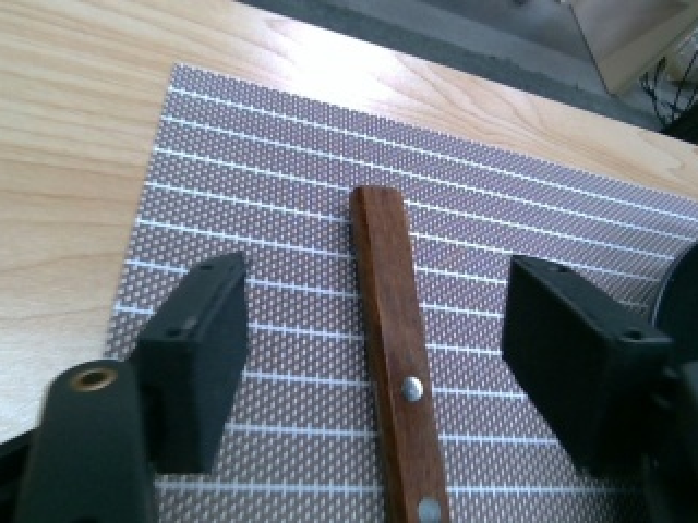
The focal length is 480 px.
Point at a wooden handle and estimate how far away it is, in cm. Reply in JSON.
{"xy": [398, 362], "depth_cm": 12.1}
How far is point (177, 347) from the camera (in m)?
0.065
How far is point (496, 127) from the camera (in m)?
0.204
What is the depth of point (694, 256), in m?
0.160
